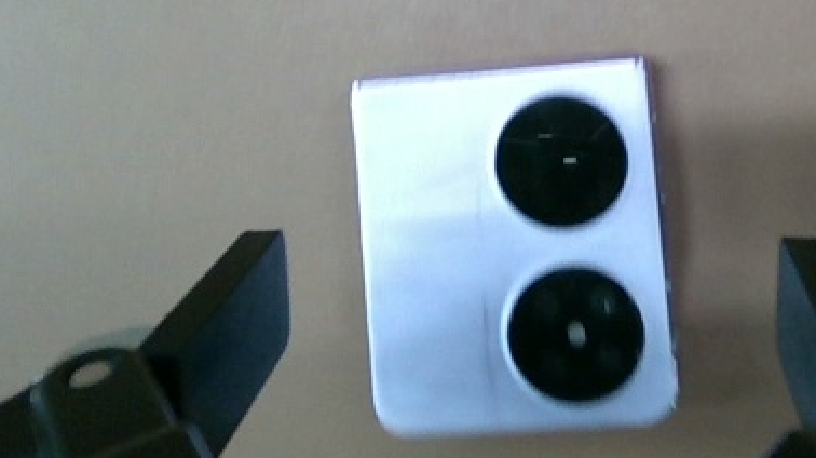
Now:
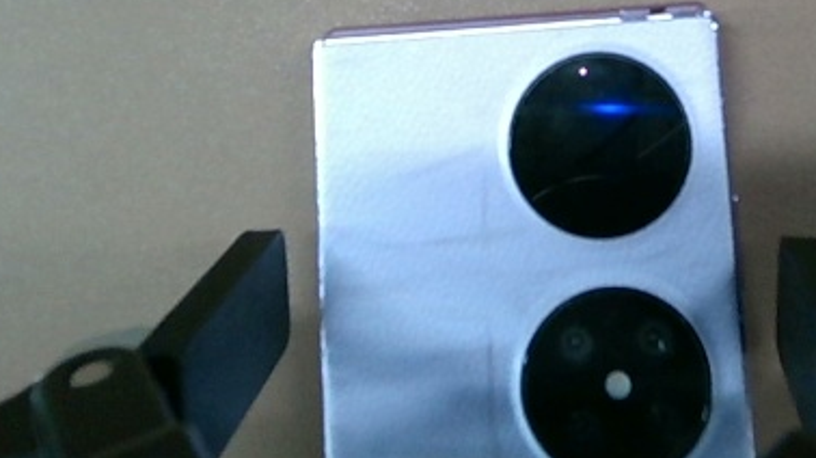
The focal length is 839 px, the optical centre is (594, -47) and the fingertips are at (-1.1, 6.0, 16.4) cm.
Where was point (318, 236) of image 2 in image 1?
[359, 226]
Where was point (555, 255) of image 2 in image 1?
[530, 243]
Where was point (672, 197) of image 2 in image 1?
[614, 198]
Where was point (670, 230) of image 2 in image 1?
[613, 223]
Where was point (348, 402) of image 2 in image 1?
[387, 341]
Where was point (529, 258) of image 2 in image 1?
[512, 245]
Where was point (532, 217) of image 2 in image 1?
[513, 216]
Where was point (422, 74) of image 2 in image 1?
[431, 111]
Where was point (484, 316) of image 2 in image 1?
[481, 286]
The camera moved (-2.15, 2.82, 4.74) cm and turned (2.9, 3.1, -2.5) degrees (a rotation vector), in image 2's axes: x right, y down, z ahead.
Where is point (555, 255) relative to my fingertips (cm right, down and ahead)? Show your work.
In image 1: (530, 243)
Lens distortion: small
Without the rotation = (530, 243) rotated by (-2.9, -3.1, 2.5) degrees = (469, 289)
Shift in x = 469 - 555 = -86 px
Pixels from centre = 469 - 594 = -125 px
Depth = (focal length * move right - pixels from centre * move ahead) / shift = (839 * (-2.15) - (-125) * 4.74) / (-86) = (-1803.85 - (-592.5)) / (-86) = -1211.35 / (-86) = 14.1 cm
Right of the camera = (x - centre x) * depth / focal length = (555 - 594) * 14.1 / 839 = -0.7 cm
Down from the camera = (y - centre y) * depth / focal length = (255 - (-47)) * 14.1 / 839 = 5.1 cm
From the fingertips = (right, down, depth) - fingertips = (-0.7, 5.1, 14.1) - (-1.1, 6.0, 16.4) = (0.4, -0.9, -2.3) cm
Between the fingers? maybe
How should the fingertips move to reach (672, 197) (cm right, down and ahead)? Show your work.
In image 1: (614, 198)
Lens distortion: small
Without the rotation = (614, 198) rotated by (-2.9, -3.1, 2.5) degrees = (557, 245)
Shift in x = 557 - 672 = -115 px
Pixels from centre = 557 - 594 = -37 px
Depth = (focal length * move right - pixels from centre * move ahead) / shift = (839 * (-2.15) - (-37) * 4.74) / (-115) = (-1803.85 - (-175.38)) / (-115) = -1628.47 / (-115) = 14.2 cm
Right of the camera = (x - centre x) * depth / focal length = (672 - 594) * 14.2 / 839 = 1.3 cm
Down from the camera = (y - centre y) * depth / focal length = (197 - (-47)) * 14.2 / 839 = 4.1 cm
From the fingertips = (right, down, depth) - fingertips = (1.3, 4.1, 14.2) - (-1.1, 6.0, 16.4) = (2.4, -1.9, -2.2) cm
Between the fingers? no
